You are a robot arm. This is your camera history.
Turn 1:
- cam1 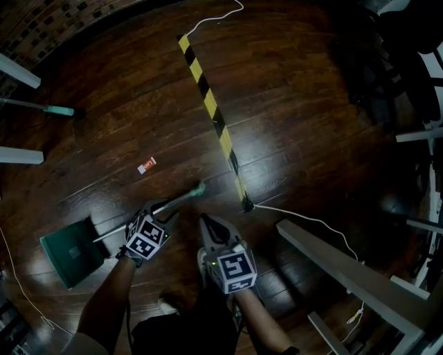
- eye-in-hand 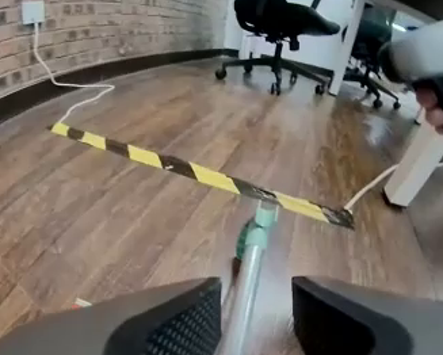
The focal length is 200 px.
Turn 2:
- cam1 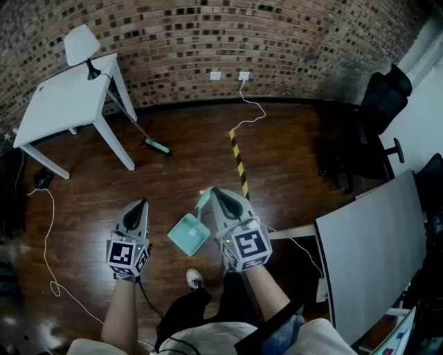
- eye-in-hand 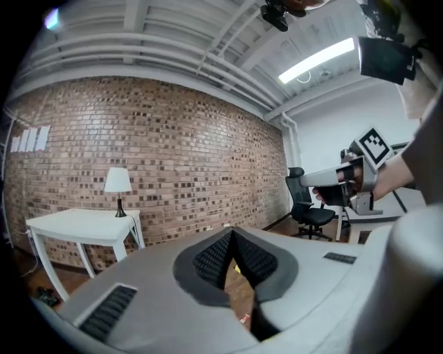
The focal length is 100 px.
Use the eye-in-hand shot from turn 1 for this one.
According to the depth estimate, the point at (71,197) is 341 millimetres from the camera.
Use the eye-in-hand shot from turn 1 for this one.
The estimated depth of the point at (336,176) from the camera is 451 millimetres.
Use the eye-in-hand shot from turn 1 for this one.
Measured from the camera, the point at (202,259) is 273 millimetres away.
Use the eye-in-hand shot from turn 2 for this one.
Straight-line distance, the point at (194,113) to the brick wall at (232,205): 1347 millimetres.
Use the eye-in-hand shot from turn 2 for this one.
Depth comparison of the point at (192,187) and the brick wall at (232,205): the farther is the brick wall at (232,205).
